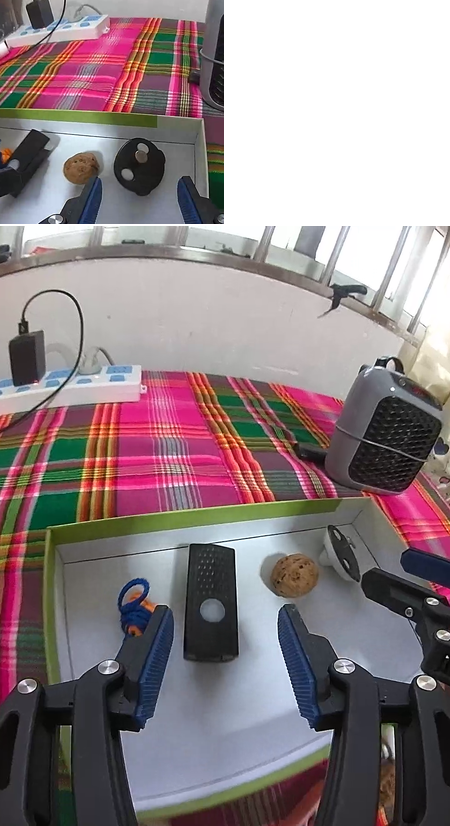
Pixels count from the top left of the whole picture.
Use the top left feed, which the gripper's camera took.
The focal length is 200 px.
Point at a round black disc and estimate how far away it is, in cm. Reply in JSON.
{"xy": [139, 166], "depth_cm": 15.0}
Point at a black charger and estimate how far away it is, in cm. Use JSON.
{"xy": [40, 13], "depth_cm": 33.2}
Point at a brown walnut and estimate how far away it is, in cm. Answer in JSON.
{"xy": [81, 167], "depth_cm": 14.8}
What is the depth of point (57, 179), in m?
0.167
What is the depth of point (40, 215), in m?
0.145
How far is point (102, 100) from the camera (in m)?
0.227
